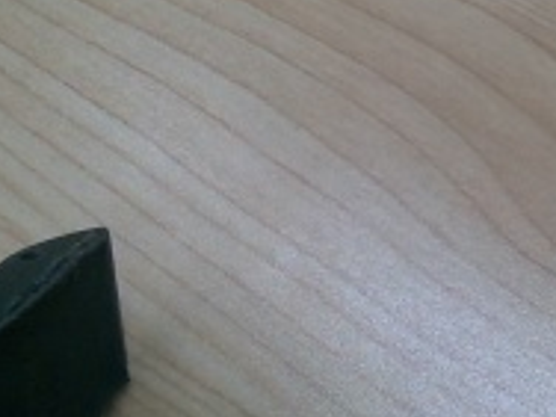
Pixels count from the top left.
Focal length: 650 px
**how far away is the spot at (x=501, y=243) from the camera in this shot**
approximately 10.1 cm

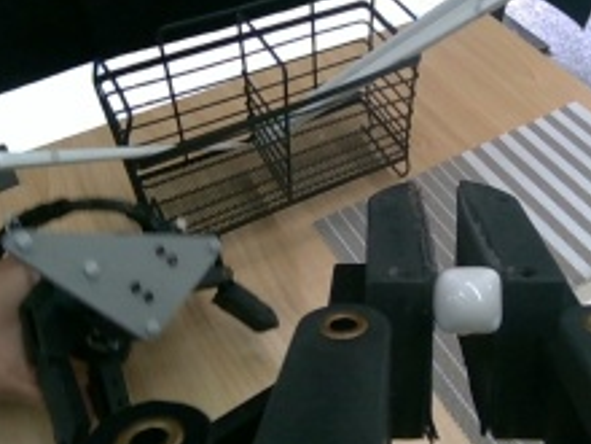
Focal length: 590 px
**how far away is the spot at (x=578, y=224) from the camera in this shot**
approximately 44.8 cm

